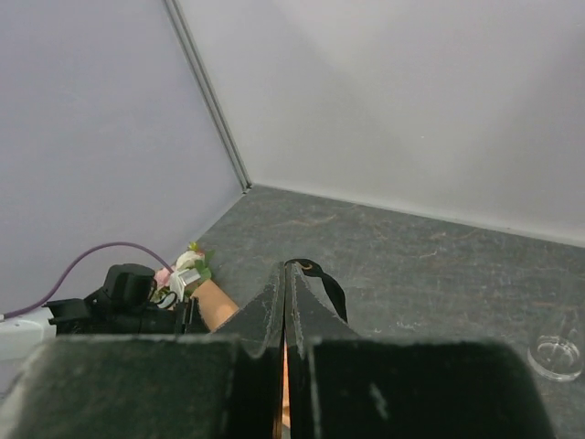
Tell me the distance from the camera to point (51, 174). [cm] Answer in JSON. Answer: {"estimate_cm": 77.5}
Along the viewing direction, how far away is point (216, 84)? [cm] Answer in JSON. Answer: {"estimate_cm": 101.9}
Depth-wise, which is further back, point (298, 287) or point (23, 180)? Answer in JSON. Answer: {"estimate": "point (23, 180)"}
Point (37, 210): less than 50 centimeters from camera? Answer in JSON. Answer: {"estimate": false}
What's the camera's distance to point (457, 305)? [cm] Answer in JSON. Answer: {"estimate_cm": 66.1}
